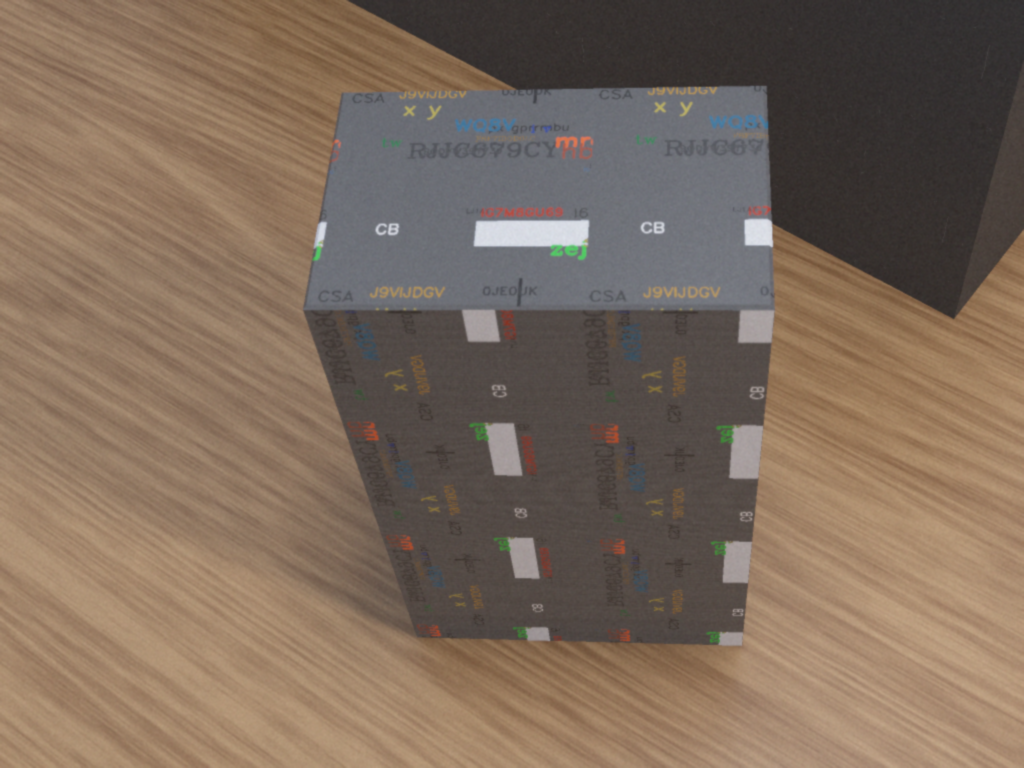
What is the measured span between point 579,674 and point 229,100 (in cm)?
27.4

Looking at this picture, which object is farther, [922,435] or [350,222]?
[922,435]

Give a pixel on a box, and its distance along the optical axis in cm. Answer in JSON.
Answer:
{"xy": [554, 352], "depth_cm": 31.2}

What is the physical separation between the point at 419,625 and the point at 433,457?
9.9 cm

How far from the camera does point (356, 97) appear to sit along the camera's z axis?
0.336 meters

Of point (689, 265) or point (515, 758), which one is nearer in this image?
point (689, 265)

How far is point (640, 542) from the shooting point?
1.250 ft

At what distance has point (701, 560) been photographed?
15.24 inches

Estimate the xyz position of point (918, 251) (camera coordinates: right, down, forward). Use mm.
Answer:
(131, -43, 475)

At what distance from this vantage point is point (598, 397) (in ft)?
1.066

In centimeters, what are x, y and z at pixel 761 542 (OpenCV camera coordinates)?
(7.6, 4.8, 45.0)

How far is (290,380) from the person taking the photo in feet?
1.636

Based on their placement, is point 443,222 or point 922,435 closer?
point 443,222

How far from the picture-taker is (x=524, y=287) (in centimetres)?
30.2

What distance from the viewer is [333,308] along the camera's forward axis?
0.304m

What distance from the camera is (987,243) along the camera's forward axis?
0.470 metres

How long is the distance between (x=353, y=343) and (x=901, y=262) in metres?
0.237

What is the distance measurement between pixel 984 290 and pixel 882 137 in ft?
0.253
